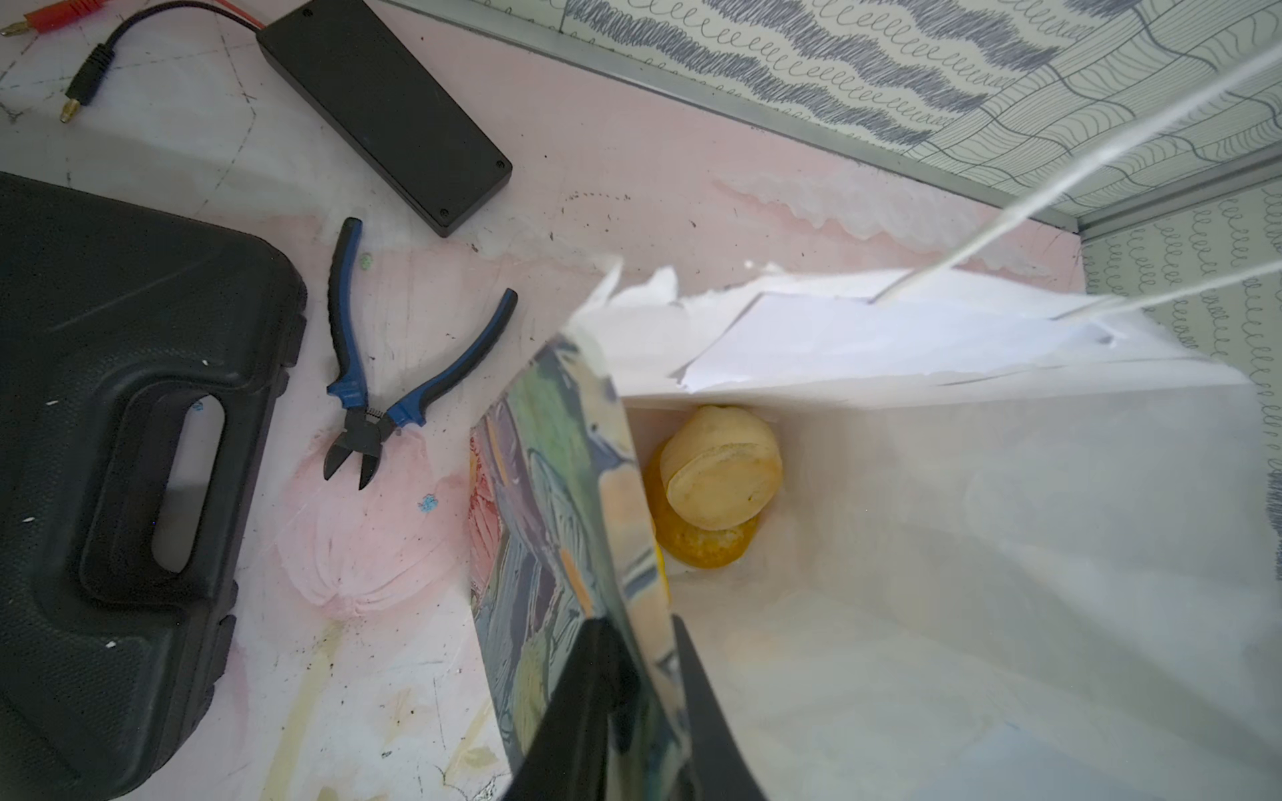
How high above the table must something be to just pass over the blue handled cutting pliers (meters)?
Approximately 0.021 m.
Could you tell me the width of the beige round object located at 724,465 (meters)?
Approximately 0.070 m.
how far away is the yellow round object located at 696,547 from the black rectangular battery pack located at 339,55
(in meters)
Approximately 0.364 m.
